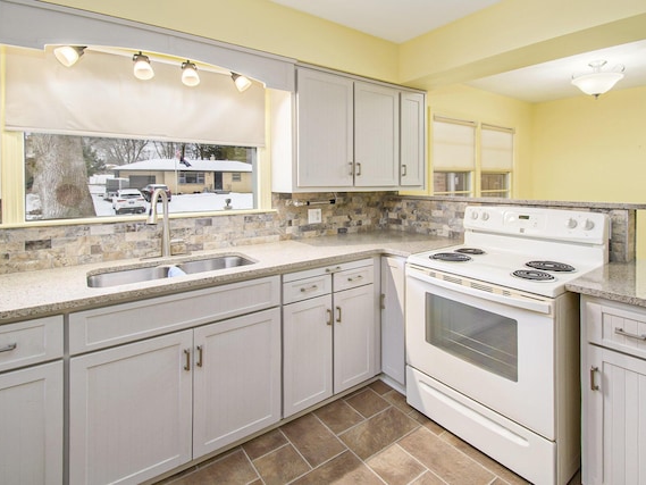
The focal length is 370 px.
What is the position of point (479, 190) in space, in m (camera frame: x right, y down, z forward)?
(1.96, -0.65, 4.59)

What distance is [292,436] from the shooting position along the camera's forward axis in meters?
2.04

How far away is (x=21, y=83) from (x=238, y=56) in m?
1.06

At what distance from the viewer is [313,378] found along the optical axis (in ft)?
7.19

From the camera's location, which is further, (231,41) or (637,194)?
(637,194)

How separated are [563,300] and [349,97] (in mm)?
1850

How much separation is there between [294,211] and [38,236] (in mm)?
1516

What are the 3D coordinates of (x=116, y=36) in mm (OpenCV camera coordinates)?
(-972, -969, 1800)

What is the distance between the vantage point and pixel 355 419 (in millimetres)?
2176

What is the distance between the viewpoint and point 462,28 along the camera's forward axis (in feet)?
7.89

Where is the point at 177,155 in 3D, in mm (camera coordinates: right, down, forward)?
(-909, -549, 2381)

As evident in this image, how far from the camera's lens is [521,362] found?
1643mm

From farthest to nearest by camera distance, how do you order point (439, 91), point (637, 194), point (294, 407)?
point (637, 194) → point (439, 91) → point (294, 407)

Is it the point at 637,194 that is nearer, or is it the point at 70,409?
the point at 70,409

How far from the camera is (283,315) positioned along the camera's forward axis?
204 cm

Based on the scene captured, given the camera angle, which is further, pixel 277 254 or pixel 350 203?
pixel 350 203

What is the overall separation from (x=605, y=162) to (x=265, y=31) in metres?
4.87

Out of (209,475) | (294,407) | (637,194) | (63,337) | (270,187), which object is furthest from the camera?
(637,194)

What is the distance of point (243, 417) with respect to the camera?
6.33ft

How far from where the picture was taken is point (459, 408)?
196cm

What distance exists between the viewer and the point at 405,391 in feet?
7.82

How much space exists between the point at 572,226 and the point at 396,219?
1478 millimetres

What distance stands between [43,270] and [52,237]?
173 mm
